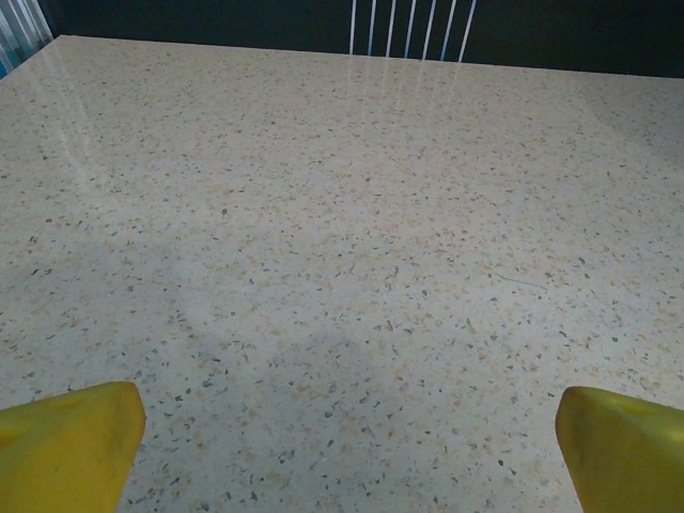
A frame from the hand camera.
The camera sees the spot at [70, 244] at a depth of 230 mm.
The camera is separated from the spot at [328, 264] by 229 mm.
From the viewpoint of this photo, the spot at [301, 333] is 198 mm away.
From the lens, the spot at [587, 133] is about 340 mm away.
Comparing the spot at [180, 447] and the spot at [123, 408], the smaller distance from the camera belongs to the spot at [123, 408].
Measured from the camera, the spot at [428, 169] is 294 mm away.
